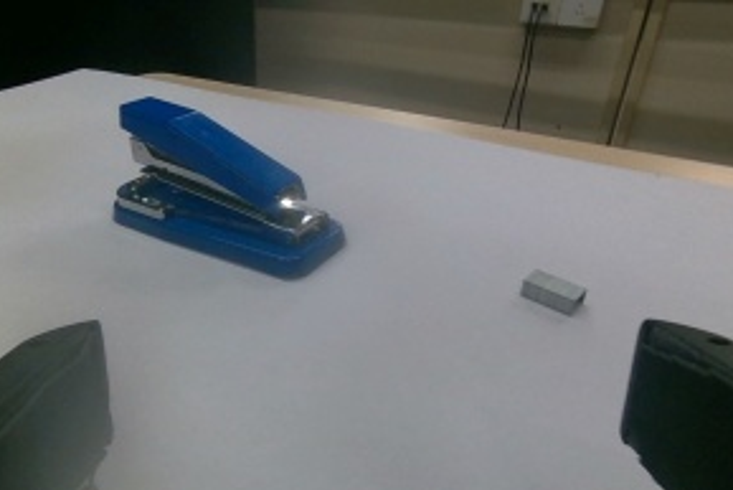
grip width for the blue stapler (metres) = 0.06
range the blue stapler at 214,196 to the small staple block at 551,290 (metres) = 0.17
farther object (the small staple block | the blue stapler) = blue stapler
